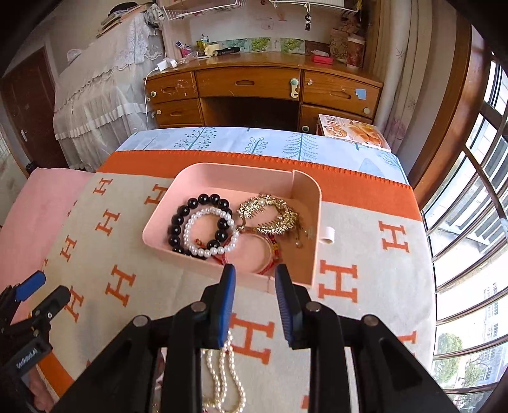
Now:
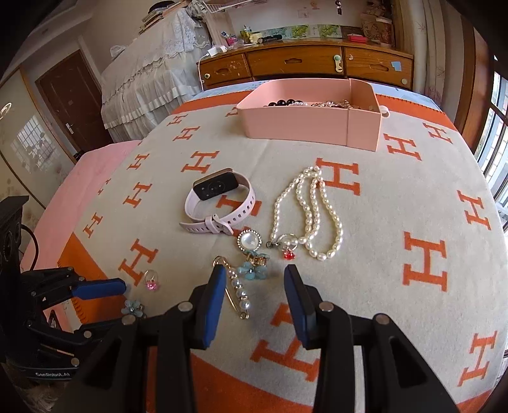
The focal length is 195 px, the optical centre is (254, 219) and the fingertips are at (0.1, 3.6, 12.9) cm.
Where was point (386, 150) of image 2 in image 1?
[316, 294]
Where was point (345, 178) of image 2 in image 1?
[257, 344]
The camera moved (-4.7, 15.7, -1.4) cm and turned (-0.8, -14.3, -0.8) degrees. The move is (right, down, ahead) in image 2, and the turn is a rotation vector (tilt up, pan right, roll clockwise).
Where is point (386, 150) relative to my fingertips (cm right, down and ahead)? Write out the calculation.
In image 1: (316, 294)
Lens distortion: too large to triangulate
Depth ≈ 17.7 cm
Right of the camera ≈ 15.3 cm
Down from the camera ≈ -7.9 cm
Offset = (right, down, depth) - fingertips = (15.3, -7.9, 17.7) - (0.1, 3.6, 12.9) = (15.2, -11.5, 4.8) cm
Between the fingers? no
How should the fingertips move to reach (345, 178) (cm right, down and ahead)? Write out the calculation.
In image 1: (257, 344)
Lens distortion: too large to triangulate
Depth ≈ 16.9 cm
Right of the camera ≈ 8.7 cm
Down from the camera ≈ -3.9 cm
Offset = (right, down, depth) - fingertips = (8.7, -3.9, 16.9) - (0.1, 3.6, 12.9) = (8.6, -7.5, 4.0) cm
Between the fingers? no
